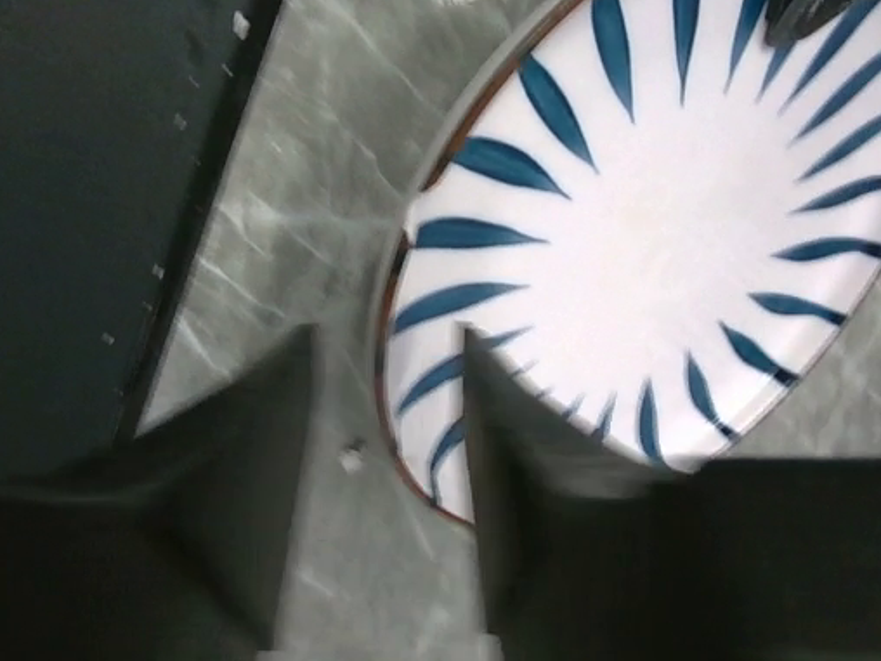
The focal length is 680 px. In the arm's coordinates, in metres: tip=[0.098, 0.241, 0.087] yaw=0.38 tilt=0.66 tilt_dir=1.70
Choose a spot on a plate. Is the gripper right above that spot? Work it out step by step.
Plate: at (663, 202)
Going straight down, the gripper lands at: (349, 258)
Gap right in the picture ≈ 0.095 m
Gap up in the picture ≈ 0.020 m
Picture right, in the arm's axes = (cos(yaw), sin(yaw)) = (cos(0.38), sin(0.38)) = (0.929, 0.371)
Picture up, in the arm's axes = (-sin(yaw), cos(yaw)) = (-0.371, 0.929)
Move = gap right * picture right + gap up * picture up = 0.095 * (0.929, 0.371) + 0.020 * (-0.371, 0.929) = (0.081, 0.054) m
New position = tip + move = (0.098, 0.241) + (0.081, 0.054) = (0.179, 0.295) m
Length of the move = sqrt(0.081^2 + 0.054^2) = 0.097 m
Lined up (within 0.02 m)? 0.097 >= 0.02, so no
